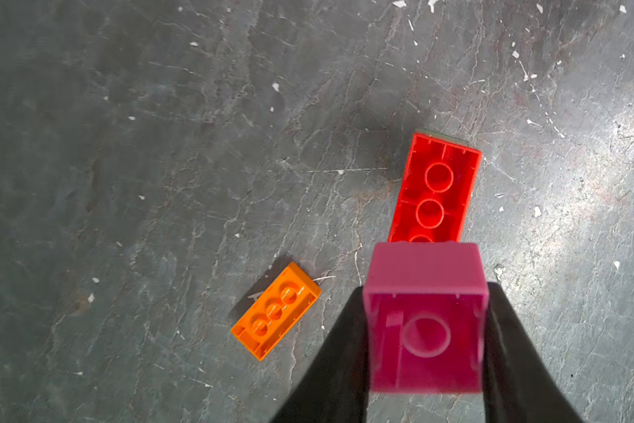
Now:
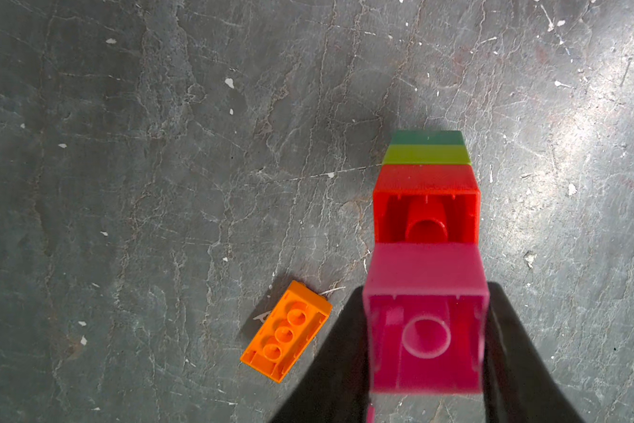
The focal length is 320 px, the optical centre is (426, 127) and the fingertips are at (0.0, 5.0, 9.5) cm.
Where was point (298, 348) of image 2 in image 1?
[284, 327]
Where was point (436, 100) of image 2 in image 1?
[433, 122]
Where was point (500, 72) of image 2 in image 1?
[485, 106]
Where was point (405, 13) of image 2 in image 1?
[417, 53]
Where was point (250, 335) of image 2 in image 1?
[241, 312]
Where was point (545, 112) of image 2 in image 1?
[518, 143]
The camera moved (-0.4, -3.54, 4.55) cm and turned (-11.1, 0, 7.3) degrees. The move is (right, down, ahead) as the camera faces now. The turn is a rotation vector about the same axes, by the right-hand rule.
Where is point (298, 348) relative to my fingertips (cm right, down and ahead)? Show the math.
In image 1: (284, 327)
Lens distortion: small
With the camera's turn undone = (284, 327) rotated by (11.1, 0, -7.3) degrees = (318, 264)
Shift in y = 264 - 348 = -84 px
Pixels from centre = 264 - 127 = 137 px
Depth = (focal length * move down - pixels from centre * move ahead) / shift = (320 * (-3.54) - 137 * 4.55) / (-84) = (-1132.8 - 623.35) / (-84) = -1756.15 / (-84) = 20.9 cm
Right of the camera ≈ -8.4 cm
Down from the camera ≈ 13.6 cm
Offset = (right, down, depth) - fingertips = (-8.4, 13.6, 20.9) - (0.0, 5.0, 9.5) = (-8.4, 8.6, 11.4) cm
Between the fingers? no
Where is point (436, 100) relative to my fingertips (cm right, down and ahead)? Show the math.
In image 1: (433, 122)
Lens distortion: small
With the camera's turn undone = (433, 122) rotated by (11.1, 0, -7.3) degrees = (428, 58)
Shift in y = 58 - 100 = -42 px
Pixels from centre = 58 - 127 = -69 px
Depth = (focal length * move down - pixels from centre * move ahead) / shift = (320 * (-3.54) - (-69) * 4.55) / (-42) = (-1132.8 - (-313.95)) / (-42) = -818.85 / (-42) = 19.5 cm
Right of the camera = (x - centre x) * depth / focal length = (436 - 426) * 19.5 / 320 = 0.6 cm
Down from the camera = (y - centre y) * depth / focal length = (100 - 127) * 19.5 / 320 = -1.6 cm
Offset = (right, down, depth) - fingertips = (0.6, -1.6, 19.5) - (0.0, 5.0, 9.5) = (0.6, -6.6, 10.0) cm
Between the fingers? no
